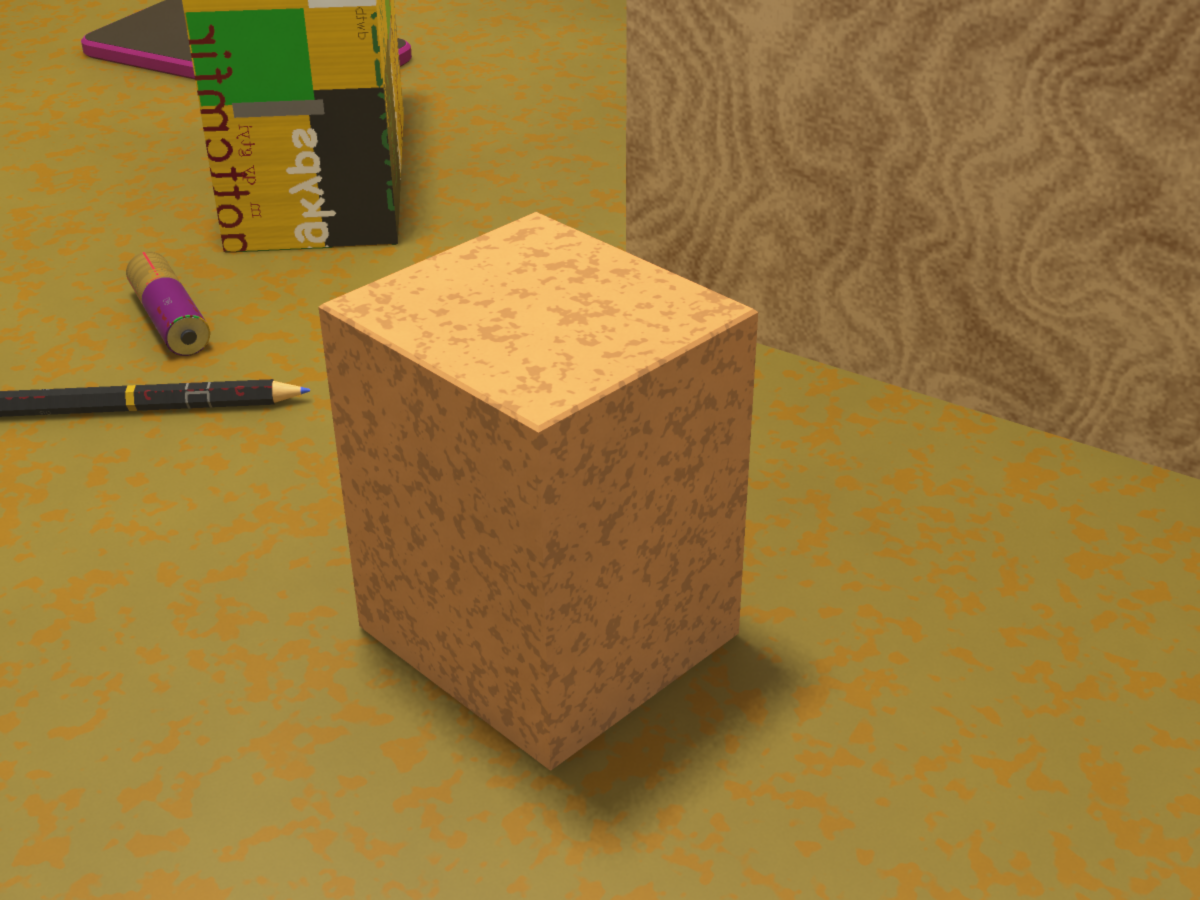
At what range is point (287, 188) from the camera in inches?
20.59

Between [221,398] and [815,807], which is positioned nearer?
[815,807]

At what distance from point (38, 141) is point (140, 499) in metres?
0.268

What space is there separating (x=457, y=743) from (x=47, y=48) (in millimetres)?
503

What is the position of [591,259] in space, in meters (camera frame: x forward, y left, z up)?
(0.334, 0.002, 0.042)

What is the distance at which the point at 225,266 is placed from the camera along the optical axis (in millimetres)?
527

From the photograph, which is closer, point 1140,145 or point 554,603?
point 554,603

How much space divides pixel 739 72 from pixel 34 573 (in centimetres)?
23.8

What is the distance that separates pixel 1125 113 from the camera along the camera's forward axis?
1.250 ft

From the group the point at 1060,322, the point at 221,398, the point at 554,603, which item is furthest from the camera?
the point at 221,398

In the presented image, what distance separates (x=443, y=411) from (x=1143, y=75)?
7.88 inches

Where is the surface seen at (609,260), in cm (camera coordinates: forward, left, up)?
(33.4, -0.2, 4.2)

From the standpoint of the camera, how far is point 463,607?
1.076 feet

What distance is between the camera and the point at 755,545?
0.396m

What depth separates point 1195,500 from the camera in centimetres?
41.1

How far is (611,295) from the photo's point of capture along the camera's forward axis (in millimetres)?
321

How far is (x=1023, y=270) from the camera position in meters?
0.418

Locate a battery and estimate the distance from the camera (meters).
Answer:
[168,304], 0.476 meters
